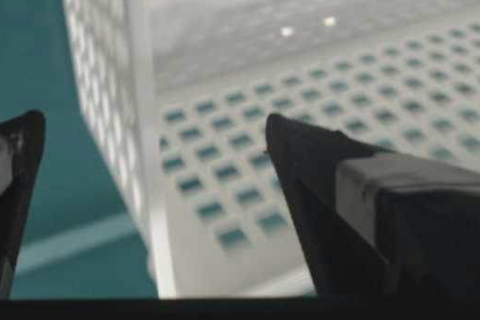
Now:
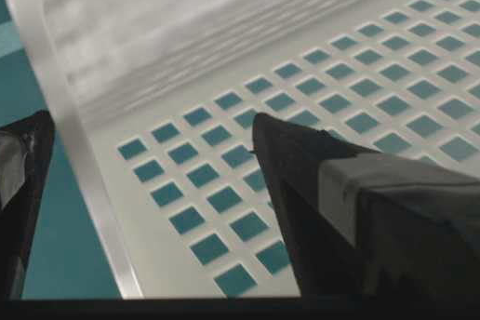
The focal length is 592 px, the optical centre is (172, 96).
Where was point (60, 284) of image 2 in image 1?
out of view
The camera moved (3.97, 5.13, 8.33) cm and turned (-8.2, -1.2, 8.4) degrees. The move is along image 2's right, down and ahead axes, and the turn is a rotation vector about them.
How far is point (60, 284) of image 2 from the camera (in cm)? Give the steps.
Same point in image 1: out of view, so can't triangulate
Depth by eye ≈ 32.9 cm
